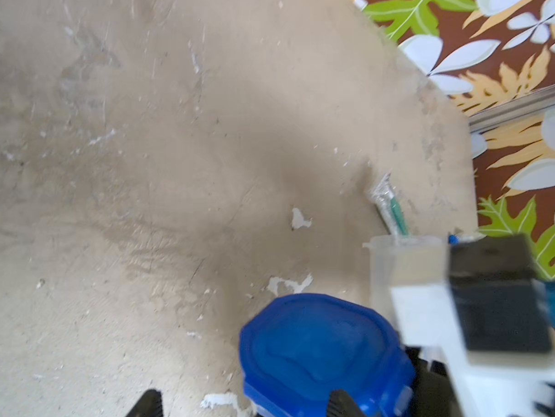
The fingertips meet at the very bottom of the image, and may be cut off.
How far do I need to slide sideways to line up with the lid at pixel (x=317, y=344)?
It comes to 37 mm right.
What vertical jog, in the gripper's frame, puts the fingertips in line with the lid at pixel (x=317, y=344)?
The gripper should go 37 mm down.
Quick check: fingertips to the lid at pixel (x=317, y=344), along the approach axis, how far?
Around 61 mm to go.
